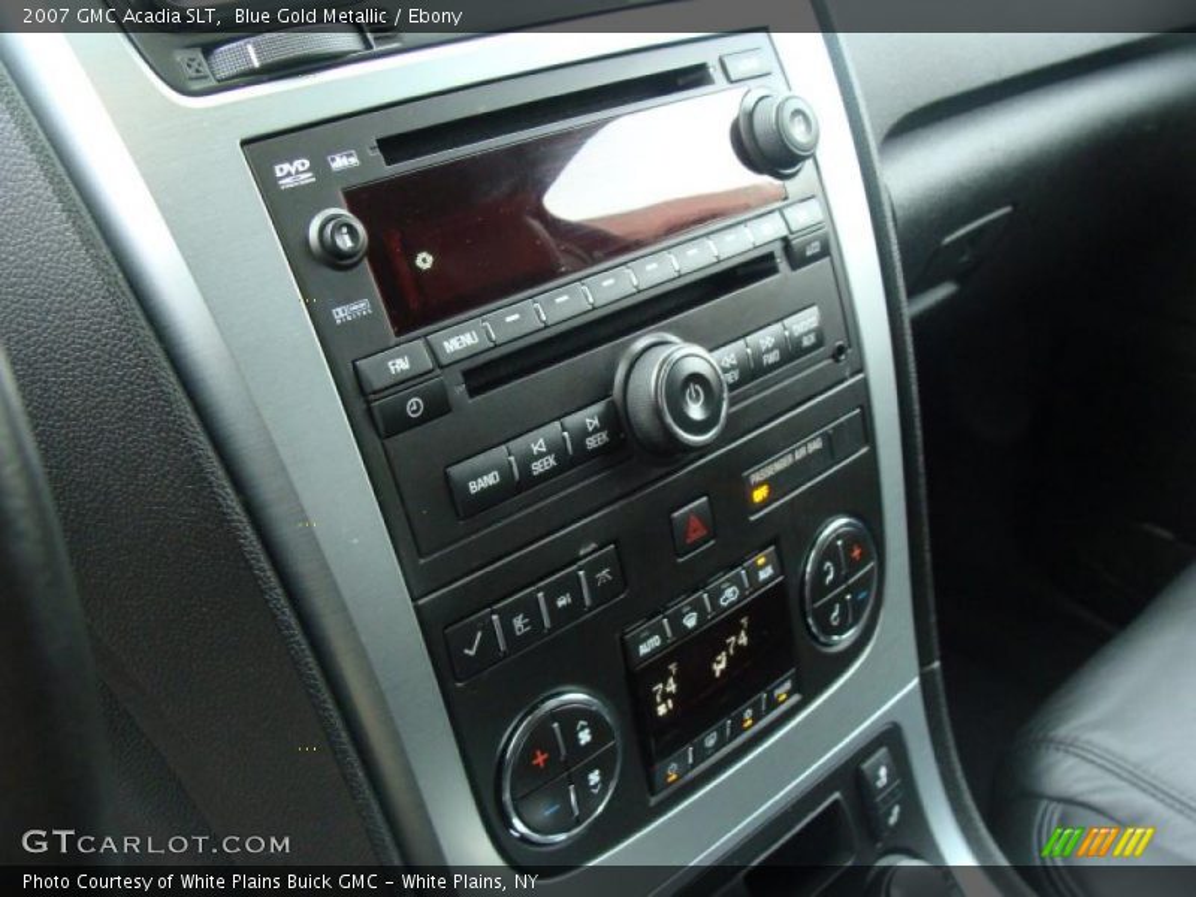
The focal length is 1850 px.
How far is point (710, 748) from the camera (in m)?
0.706
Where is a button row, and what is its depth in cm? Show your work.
Location: (579, 298)
Edges: (359, 378), (821, 208)
Span in the image = sqrt((821 - 359)**2 + (378 - 208)**2) = 492 px
Physical span ~ 16.8 cm
Depth = focal length * physical span / span in the image = 1850 * 16.8 / 492 = 63.2 cm
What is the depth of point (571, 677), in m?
0.654
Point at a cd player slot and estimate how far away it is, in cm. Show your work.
Location: (540, 112)
Edges: (381, 151), (710, 74)
Span in the image = sqrt((710 - 381)**2 + (151 - 74)**2) = 338 px
Physical span ~ 11.6 cm
Depth = focal length * physical span / span in the image = 1850 * 11.6 / 338 = 63.5 cm
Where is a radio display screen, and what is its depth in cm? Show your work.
Location: (550, 207)
Edges: (368, 260), (733, 153)
Span in the image = sqrt((733 - 368)**2 + (260 - 153)**2) = 380 px
Physical span ~ 13.1 cm
Depth = focal length * physical span / span in the image = 1850 * 13.1 / 380 = 63.8 cm
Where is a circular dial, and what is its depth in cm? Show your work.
Location: (559, 769)
Edges: (529, 842), (588, 695)
Span in the image = sqrt((588 - 529)**2 + (842 - 695)**2) = 158 px
Physical span ~ 5.6 cm
Depth = focal length * physical span / span in the image = 1850 * 5.6 / 158 = 65.6 cm
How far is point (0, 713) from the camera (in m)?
0.473
